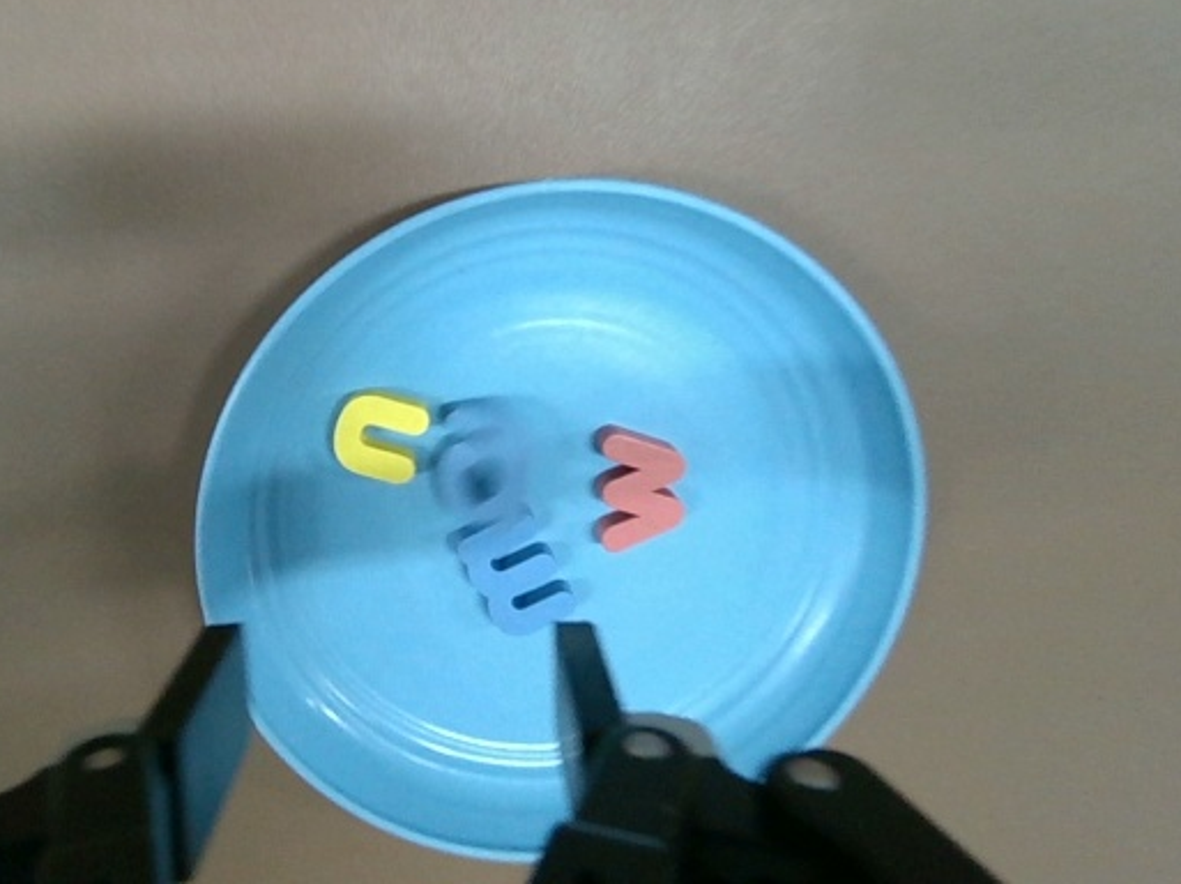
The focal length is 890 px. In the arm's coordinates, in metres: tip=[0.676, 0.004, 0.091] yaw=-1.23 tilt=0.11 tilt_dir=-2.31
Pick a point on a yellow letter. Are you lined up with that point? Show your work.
Yellow letter: pixel (378, 436)
Going straight down, the gripper lands at: (400, 485)
Gap right in the picture ≈ -0.005 m
Gap up in the picture ≈ 0.013 m
Picture right, in the arm's axes = (cos(yaw), sin(yaw)) = (cos(-1.23), sin(-1.23)) = (0.334, -0.942)
Picture up, in the arm's axes = (-sin(yaw), cos(yaw)) = (0.942, 0.334)
Move = gap right · picture right + gap up · picture up = -0.005 · (0.334, -0.942) + 0.013 · (0.942, 0.334) = (0.011, 0.009) m
Target = tip + move = (0.676, 0.004) + (0.011, 0.009) = (0.687, 0.013) m
Length of the move = √(0.011² + 0.009²) = 0.014 m
Lined up (within 0.02 m)? 0.014 < 0.02, so yes
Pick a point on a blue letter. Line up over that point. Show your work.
Blue letter: pixel (521, 574)
Going straight down, the gripper lands at: (400, 485)
Gap right in the picture ≈ 0.034 m
Gap up in the picture ≈ -0.029 m
Picture right, in the arm's axes = (cos(yaw), sin(yaw)) = (cos(-1.23), sin(-1.23)) = (0.334, -0.942)
Picture up, in the arm's axes = (-sin(yaw), cos(yaw)) = (0.942, 0.334)
Move = gap right · picture right + gap up · picture up = 0.034 · (0.334, -0.942) + (-0.029) · (0.942, 0.334) = (-0.016, -0.042) m
Target = tip + move = (0.676, 0.004) + (-0.016, -0.042) = (0.660, -0.038) m
Length of the move = √((-0.016)² + (-0.042)²) = 0.045 m
Lined up before the move (within 0.02 m)? 0.045 ≥ 0.02, so no
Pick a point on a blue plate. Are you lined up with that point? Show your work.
Blue plate: pixel (753, 378)
Going straight down, the gripper lands at: (400, 485)
Gap right in the picture ≈ 0.101 m
Gap up in the picture ≈ 0.027 m
Picture right, in the arm's axes = (cos(yaw), sin(yaw)) = (cos(-1.23), sin(-1.23)) = (0.334, -0.942)
Picture up, in the arm's axes = (-sin(yaw), cos(yaw)) = (0.942, 0.334)
Move = gap right · picture right + gap up · picture up = 0.101 · (0.334, -0.942) + 0.027 · (0.942, 0.334) = (0.059, -0.086) m
Target = tip + move = (0.676, 0.004) + (0.059, -0.086) = (0.735, -0.082) m
Length of the move = √(0.059² + (-0.086)²) = 0.104 m
Lined up (within 0.02 m)? 0.104 ≥ 0.02, so no
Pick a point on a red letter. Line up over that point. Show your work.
Red letter: pixel (643, 489)
Going straight down, the gripper lands at: (400, 485)
Gap right in the picture ≈ 0.069 m
Gap up in the picture ≈ -0.003 m
Picture right, in the arm's axes = (cos(yaw), sin(yaw)) = (cos(-1.23), sin(-1.23)) = (0.334, -0.942)
Picture up, in the arm's axes = (-sin(yaw), cos(yaw)) = (0.942, 0.334)
Move = gap right · picture right + gap up · picture up = 0.069 · (0.334, -0.942) + (-0.003) · (0.942, 0.334) = (0.020, -0.066) m
Target = tip + move = (0.676, 0.004) + (0.020, -0.066) = (0.696, -0.062) m
Length of the move = √(0.020² + (-0.066)²) = 0.069 m
Lined up before the move (within 0.02 m)? 0.069 ≥ 0.02, so no
